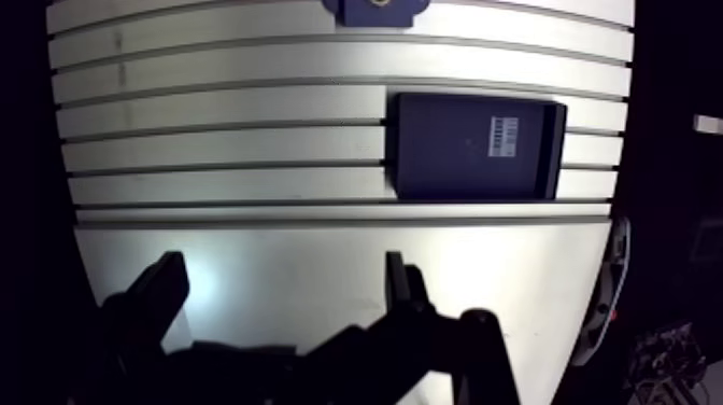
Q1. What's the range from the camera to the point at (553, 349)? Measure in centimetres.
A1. 61.9 cm.

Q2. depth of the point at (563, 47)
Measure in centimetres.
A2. 44.0 cm.

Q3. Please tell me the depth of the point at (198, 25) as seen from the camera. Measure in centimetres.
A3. 42.2 cm.

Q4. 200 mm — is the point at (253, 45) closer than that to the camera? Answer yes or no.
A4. No.

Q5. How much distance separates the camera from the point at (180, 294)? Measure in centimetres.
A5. 15.9 cm.

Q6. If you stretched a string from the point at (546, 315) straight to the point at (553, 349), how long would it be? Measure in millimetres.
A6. 86 mm.

